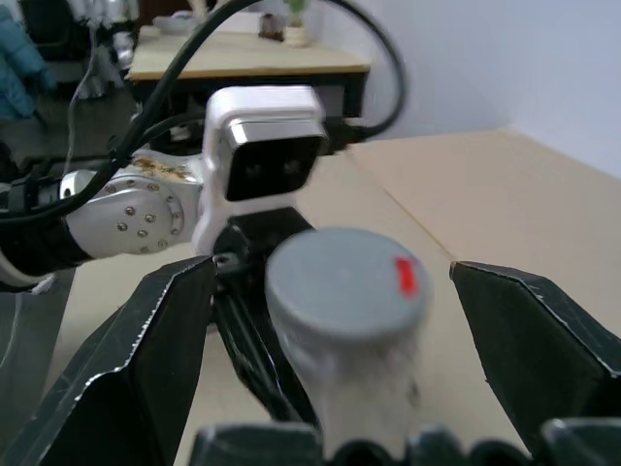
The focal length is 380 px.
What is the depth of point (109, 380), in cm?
5.7
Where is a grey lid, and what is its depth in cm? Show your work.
Location: (337, 285)
Opposite edges: (266, 285), (429, 285)
Span in pixels = 429 − 266 = 163 px
True span ≈ 4.3 cm
Distance = focal length × true span ÷ span in pixels = 380 × 4.3 ÷ 163 = 10.0 cm
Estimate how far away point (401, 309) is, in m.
0.096
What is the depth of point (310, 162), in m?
0.170
